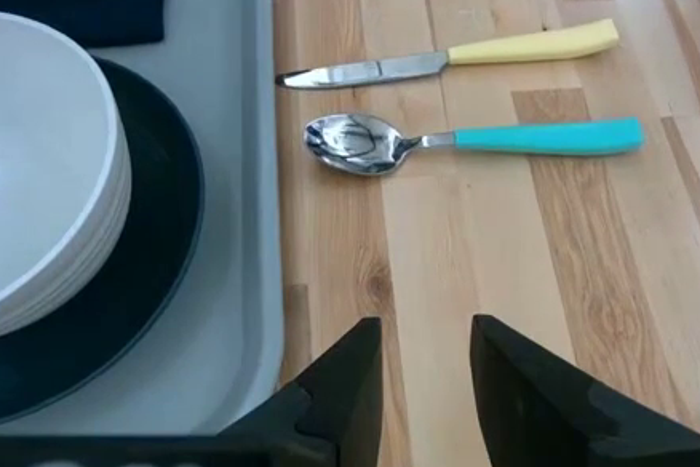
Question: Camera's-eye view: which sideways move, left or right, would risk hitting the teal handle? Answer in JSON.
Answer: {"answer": "right"}

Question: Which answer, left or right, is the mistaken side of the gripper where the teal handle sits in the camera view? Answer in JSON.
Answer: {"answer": "left"}

